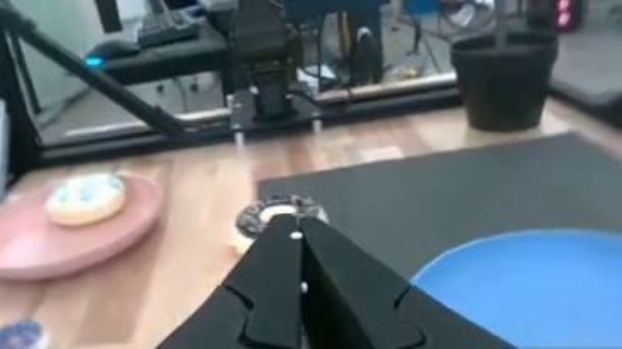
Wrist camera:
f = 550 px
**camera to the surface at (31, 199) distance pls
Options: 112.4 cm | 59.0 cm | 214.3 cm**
59.0 cm

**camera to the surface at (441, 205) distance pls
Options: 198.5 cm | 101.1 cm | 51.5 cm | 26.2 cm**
51.5 cm

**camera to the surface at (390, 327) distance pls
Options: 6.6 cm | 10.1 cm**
6.6 cm

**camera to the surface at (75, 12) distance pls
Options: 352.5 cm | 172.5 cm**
352.5 cm

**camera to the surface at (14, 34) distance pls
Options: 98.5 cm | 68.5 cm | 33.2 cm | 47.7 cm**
68.5 cm

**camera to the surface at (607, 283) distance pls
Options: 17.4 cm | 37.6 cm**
37.6 cm

